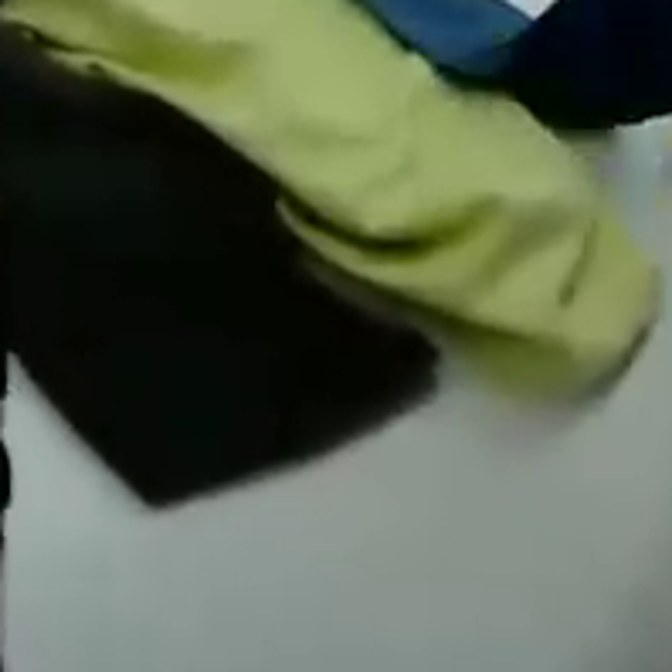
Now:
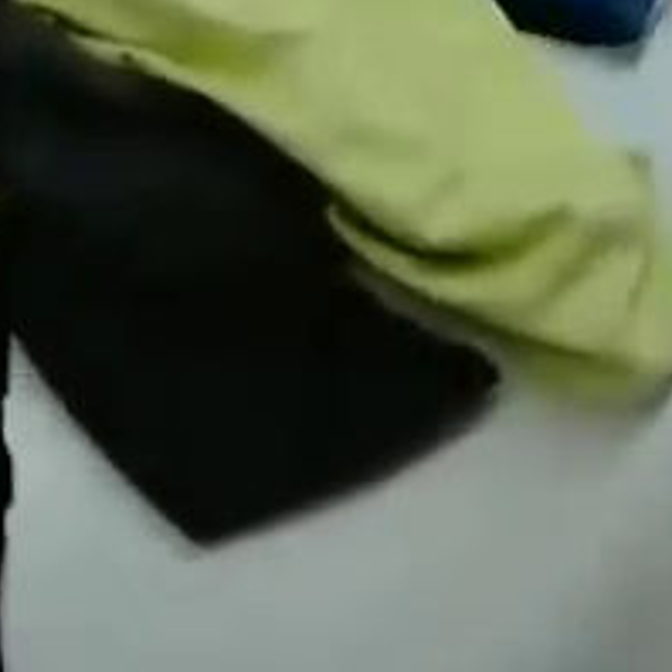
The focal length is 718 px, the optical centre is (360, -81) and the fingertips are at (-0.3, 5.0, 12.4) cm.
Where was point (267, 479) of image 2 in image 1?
[219, 450]
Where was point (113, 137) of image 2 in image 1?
[85, 141]
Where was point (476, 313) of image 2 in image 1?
[416, 298]
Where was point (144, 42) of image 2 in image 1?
[113, 53]
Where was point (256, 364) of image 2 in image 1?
[209, 344]
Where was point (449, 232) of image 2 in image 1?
[391, 221]
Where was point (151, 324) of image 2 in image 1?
[113, 307]
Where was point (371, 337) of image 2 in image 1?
[319, 323]
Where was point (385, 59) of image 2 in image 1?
[338, 64]
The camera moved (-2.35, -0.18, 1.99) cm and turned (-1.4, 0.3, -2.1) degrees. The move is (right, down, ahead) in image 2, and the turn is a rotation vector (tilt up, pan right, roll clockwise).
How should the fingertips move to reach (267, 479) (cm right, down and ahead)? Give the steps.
Same point in image 1: (219, 450)
Lens distortion: too large to triangulate
Depth ~ 14.9 cm
Right of the camera ~ -2.5 cm
Down from the camera ~ 15.2 cm
Offset = (right, down, depth) - fingertips = (-2.5, 15.2, 14.9) - (-0.3, 5.0, 12.4) = (-2.2, 10.2, 2.5) cm
Would closing now pinch that exact spot? no
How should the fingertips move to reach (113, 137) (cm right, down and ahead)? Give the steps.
Same point in image 1: (85, 141)
Lens distortion: too large to triangulate
Depth ~ 21.7 cm
Right of the camera ~ -8.1 cm
Down from the camera ~ 7.1 cm
Offset = (right, down, depth) - fingertips = (-8.1, 7.1, 21.7) - (-0.3, 5.0, 12.4) = (-7.8, 2.1, 9.3) cm
Would closing now pinch that exact spot? no
